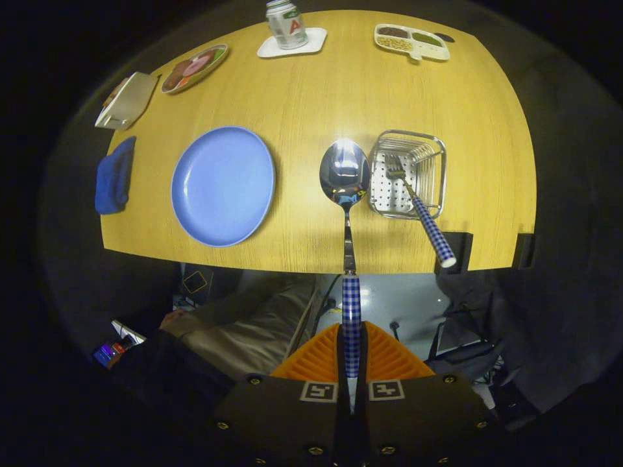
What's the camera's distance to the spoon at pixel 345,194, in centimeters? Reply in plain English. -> The distance between the lens and the spoon at pixel 345,194 is 16.0 centimetres.
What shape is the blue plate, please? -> Round
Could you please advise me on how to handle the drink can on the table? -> Grip it gently around its sides and keep it upright, so that it isn't dented or spilled.
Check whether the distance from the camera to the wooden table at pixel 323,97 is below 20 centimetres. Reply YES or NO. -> NO
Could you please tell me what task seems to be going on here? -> The gripper seems to be moving a spoon with a checked handle, perhaps to set the table or put cutlery away.
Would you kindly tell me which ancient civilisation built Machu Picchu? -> Machu Picchu was built by the Inca in the 15th century, so it is not strictly ancient.
